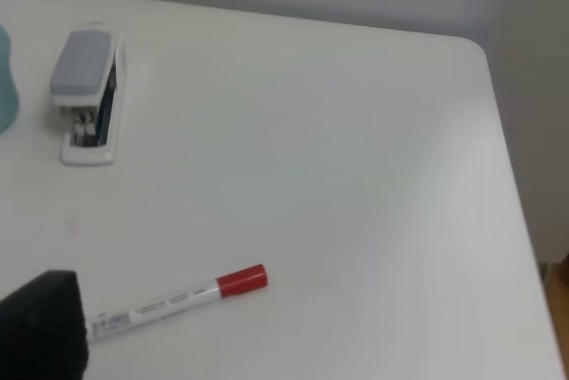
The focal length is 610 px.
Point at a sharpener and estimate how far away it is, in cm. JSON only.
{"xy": [5, 80], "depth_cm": 53.4}
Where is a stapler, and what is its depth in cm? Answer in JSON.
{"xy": [89, 94], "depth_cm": 51.0}
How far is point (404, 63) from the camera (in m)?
0.69
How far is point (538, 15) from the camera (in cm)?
73.3
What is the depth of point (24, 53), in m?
0.62
